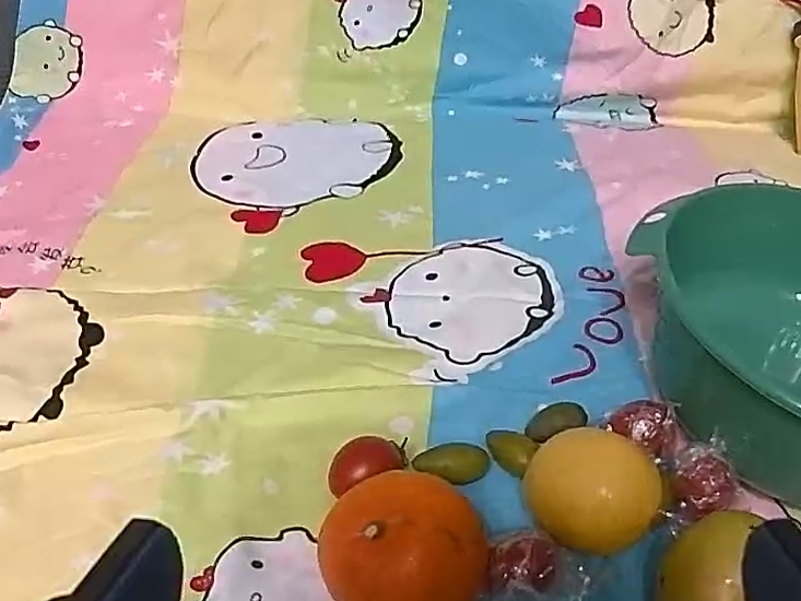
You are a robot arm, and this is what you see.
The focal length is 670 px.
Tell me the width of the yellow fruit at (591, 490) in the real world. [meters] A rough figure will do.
0.06
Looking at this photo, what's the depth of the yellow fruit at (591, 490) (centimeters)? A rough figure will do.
26
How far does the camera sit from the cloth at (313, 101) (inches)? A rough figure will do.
23
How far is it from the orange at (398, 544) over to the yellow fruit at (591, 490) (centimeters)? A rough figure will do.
8
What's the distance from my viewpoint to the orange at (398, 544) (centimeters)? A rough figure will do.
23
